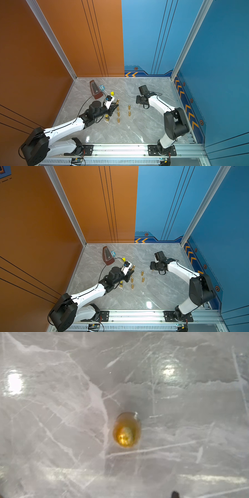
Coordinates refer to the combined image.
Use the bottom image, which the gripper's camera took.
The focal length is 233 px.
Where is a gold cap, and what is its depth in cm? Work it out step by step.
Position in the image: (126, 430)
Edge pixels: (112, 430), (141, 430)
Span in pixels = 141 - 112 = 29 px
Actual span ≈ 1.7 cm
Distance = focal length · actual span / span in pixels = 233 · 1.7 / 29 = 13.7 cm
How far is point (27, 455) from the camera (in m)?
0.186
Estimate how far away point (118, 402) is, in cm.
17.3
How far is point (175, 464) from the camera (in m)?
0.165
